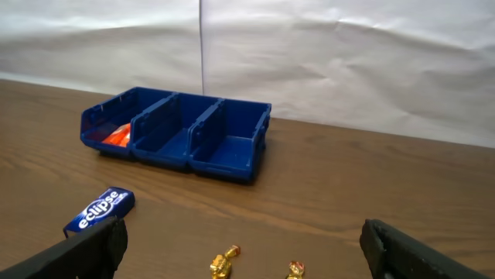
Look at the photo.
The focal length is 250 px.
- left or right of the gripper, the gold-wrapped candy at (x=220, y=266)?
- left
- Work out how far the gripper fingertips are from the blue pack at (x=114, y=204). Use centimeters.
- 26.9 cm
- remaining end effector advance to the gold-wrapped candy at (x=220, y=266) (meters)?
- 0.096 m
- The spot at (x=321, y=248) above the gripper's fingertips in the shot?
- no
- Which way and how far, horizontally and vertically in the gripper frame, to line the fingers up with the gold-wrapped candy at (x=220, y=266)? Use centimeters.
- left: 2.9 cm, down: 16.5 cm
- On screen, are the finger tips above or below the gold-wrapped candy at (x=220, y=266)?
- above
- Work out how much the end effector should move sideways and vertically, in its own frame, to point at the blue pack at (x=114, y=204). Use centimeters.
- left: 16.5 cm, down: 14.0 cm
